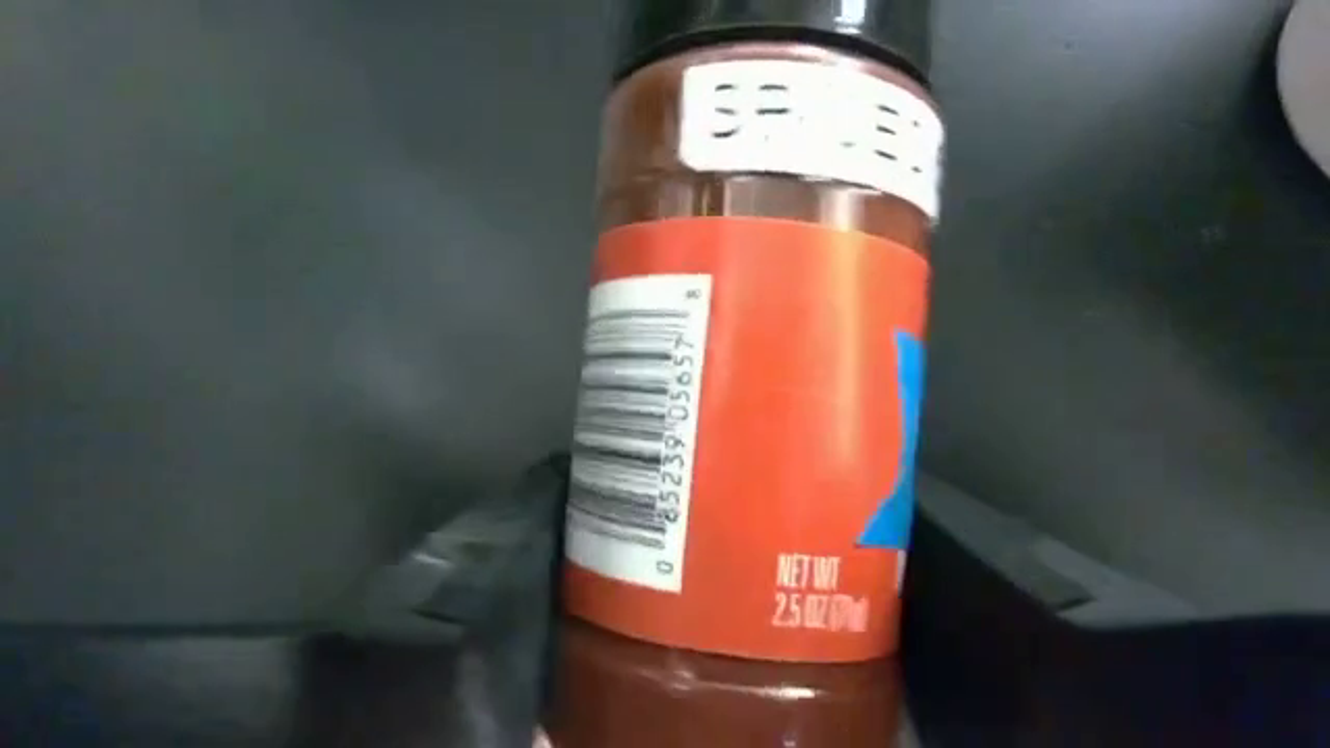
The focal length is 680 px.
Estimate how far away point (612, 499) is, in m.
0.078
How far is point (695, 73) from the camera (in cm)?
7.8
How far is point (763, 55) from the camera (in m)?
0.076
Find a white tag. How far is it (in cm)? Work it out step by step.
Location: (796, 117)
Edge pixels: (804, 175), (827, 65)
Size in pixels = sqrt((827 - 804)^2 + (175 - 65)^2) = 112 px
Physical size: about 1.3 cm
Distance from the camera = focal length * physical size / size in pixels = 680 * 1.3 / 112 = 7.9 cm
